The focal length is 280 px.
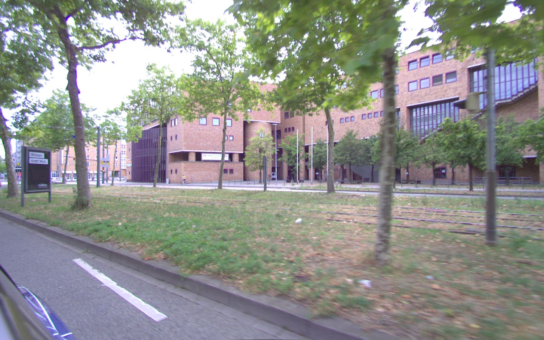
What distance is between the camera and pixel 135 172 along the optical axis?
6595 cm

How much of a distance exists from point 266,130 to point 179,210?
5191 cm

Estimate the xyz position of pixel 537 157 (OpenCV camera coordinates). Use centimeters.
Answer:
(3342, -144, 3506)

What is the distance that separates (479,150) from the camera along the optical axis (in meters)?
22.0

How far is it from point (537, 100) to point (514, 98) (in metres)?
2.92

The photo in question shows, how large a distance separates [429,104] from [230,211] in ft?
148

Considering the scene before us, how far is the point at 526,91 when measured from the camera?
1419 inches

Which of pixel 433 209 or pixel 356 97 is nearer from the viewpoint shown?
pixel 356 97

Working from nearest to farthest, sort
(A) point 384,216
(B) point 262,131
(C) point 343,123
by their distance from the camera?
(A) point 384,216, (C) point 343,123, (B) point 262,131

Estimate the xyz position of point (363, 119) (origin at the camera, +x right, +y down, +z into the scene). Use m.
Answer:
(17.65, -8.76, 51.90)

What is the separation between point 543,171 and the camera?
33679mm

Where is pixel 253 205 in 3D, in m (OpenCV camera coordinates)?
(-0.64, 1.54, 12.41)

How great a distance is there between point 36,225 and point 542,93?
4824 centimetres

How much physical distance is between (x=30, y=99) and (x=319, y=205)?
18033mm

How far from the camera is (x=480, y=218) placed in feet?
26.7

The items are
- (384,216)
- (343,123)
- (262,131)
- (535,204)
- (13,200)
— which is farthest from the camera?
(262,131)

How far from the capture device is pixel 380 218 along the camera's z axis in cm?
856

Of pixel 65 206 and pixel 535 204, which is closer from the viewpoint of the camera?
pixel 535 204

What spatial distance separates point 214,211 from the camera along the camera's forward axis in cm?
1006

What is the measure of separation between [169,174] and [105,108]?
23.4m

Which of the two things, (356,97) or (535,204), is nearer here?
(356,97)

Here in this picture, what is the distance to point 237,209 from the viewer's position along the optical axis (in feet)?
36.0

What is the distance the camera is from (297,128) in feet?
212
